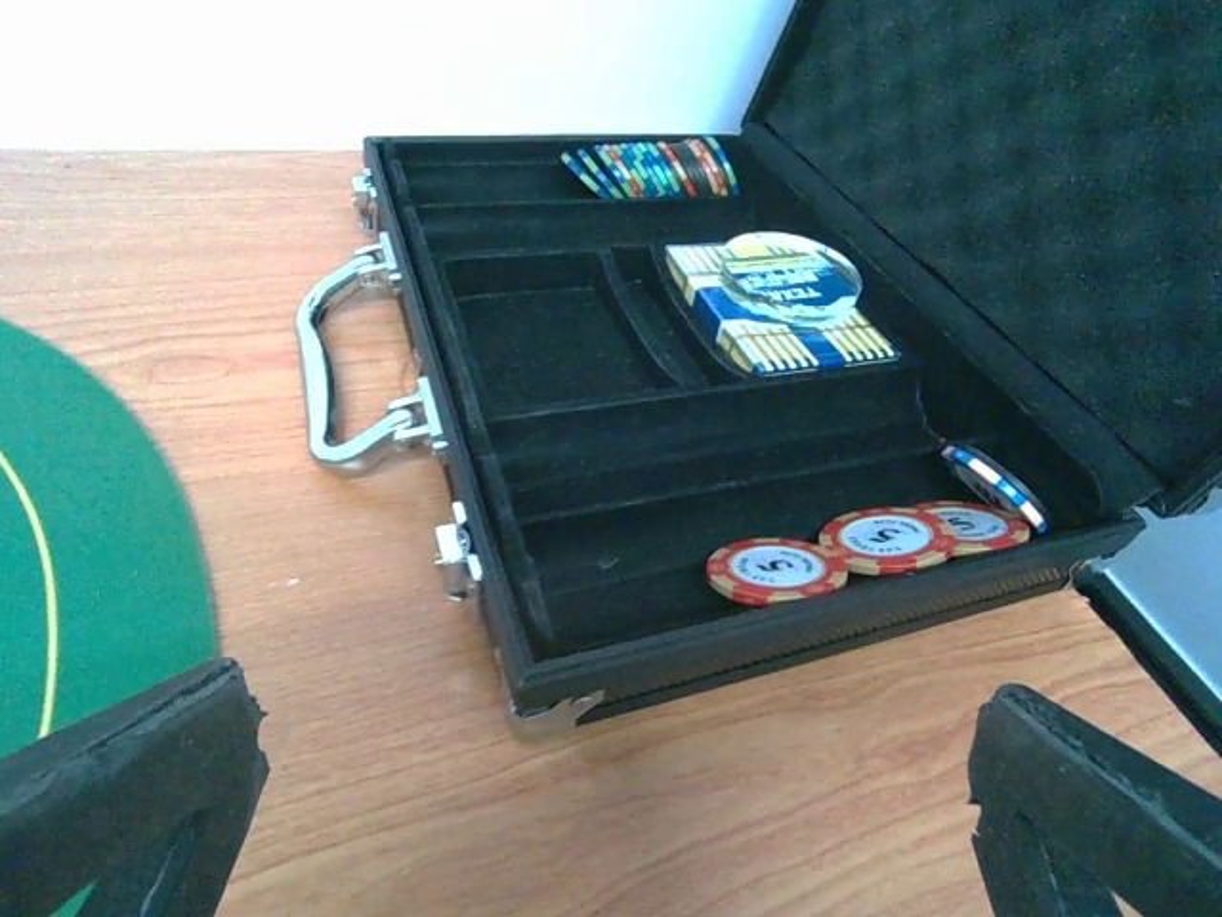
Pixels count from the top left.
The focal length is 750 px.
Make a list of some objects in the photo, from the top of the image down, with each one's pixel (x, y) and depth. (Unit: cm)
black poker chip case: [1026, 197]; 27.7 cm
blue poker chip: [988, 478]; 23.5 cm
red poker chip: [978, 528]; 23.5 cm
red poker chip: [884, 539]; 22.9 cm
red poker chip: [768, 570]; 21.6 cm
green table mat: [105, 597]; 20.2 cm

